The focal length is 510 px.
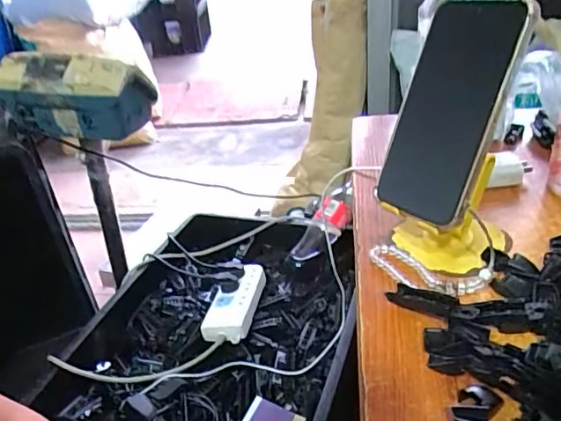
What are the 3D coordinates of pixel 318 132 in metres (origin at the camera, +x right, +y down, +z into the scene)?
(0.103, -0.218, 1.432)

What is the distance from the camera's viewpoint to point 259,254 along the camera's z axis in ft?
3.390

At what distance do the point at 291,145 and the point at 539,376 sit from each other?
195.5 centimetres

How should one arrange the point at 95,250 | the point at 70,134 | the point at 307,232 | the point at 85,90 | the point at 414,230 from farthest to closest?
1. the point at 95,250
2. the point at 307,232
3. the point at 70,134
4. the point at 85,90
5. the point at 414,230

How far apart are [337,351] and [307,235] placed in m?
0.296

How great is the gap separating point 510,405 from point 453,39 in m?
0.267

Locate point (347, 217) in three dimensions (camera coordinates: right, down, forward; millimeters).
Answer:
(124, 13, 961)

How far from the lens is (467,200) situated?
377 millimetres

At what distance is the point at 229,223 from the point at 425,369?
2.563 feet

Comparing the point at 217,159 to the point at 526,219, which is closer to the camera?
the point at 526,219

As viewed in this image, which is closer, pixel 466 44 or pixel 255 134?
pixel 466 44

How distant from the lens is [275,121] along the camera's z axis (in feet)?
8.135

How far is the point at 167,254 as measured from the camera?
3.252 ft

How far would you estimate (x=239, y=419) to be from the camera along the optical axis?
2.329 feet

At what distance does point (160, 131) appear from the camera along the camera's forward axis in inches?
97.97

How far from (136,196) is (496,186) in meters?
1.516

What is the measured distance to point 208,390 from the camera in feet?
2.447

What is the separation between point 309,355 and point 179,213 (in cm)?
110.4

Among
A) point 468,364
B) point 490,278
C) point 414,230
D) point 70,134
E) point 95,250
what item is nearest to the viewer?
point 468,364

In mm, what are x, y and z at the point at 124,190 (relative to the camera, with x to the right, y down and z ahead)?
(-581, -74, 1863)

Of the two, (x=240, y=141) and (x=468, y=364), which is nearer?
(x=468, y=364)

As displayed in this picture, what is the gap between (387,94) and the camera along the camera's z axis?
1.466m

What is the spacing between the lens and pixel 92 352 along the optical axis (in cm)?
84.2
